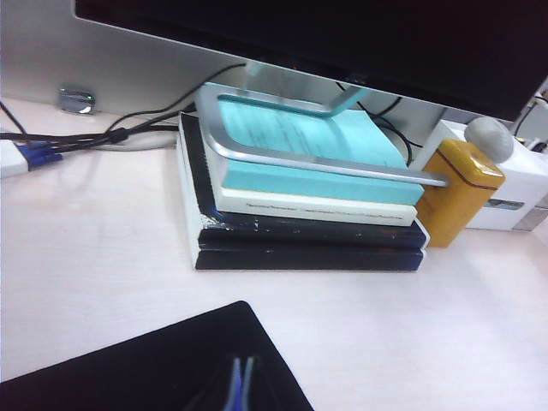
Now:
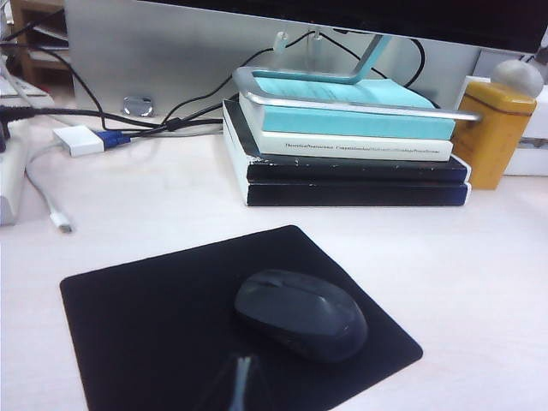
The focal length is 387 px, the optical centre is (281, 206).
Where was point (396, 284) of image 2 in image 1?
[342, 389]
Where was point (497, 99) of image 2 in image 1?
[467, 170]
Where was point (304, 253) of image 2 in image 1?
[251, 346]
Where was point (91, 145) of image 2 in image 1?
[12, 166]
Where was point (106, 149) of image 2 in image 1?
[31, 169]
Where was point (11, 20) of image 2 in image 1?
out of view
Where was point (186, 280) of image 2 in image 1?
[113, 394]
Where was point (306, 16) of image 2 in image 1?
[286, 60]
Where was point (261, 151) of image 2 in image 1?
[218, 208]
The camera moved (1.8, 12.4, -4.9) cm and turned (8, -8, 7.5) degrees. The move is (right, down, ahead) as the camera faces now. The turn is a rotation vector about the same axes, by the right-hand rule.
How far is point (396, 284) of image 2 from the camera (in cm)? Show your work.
Match in image 1: (342, 389)
Lens distortion: small
Corrected for the turn = (342, 389) rotated by (-8, 8, -7.5) degrees = (437, 454)
Disparity in y = 454 - 284 = 170 px
Pixels from centre = 454 - 206 = 248 px
Depth = (focal length · move down - pixels from centre · move ahead) / disparity = (387 · 12.4 - 248 · (-4.9)) / 170 = (4798.8 - (-1215.2)) / 170 = 6014 / 170 = 35.4 cm
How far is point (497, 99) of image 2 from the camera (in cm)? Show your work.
Match in image 1: (467, 170)
Lens distortion: small
Corrected for the turn = (467, 170) rotated by (-8, 8, -7.5) degrees = (533, 194)
Disparity in y = 194 - 99 = 95 px
Pixels from centre = 194 - 206 = -12 px
Depth = (focal length · move down - pixels from centre · move ahead) / disparity = (387 · 12.4 - (-12) · (-4.9)) / 95 = (4798.8 - 58.8) / 95 = 4740 / 95 = 49.9 cm
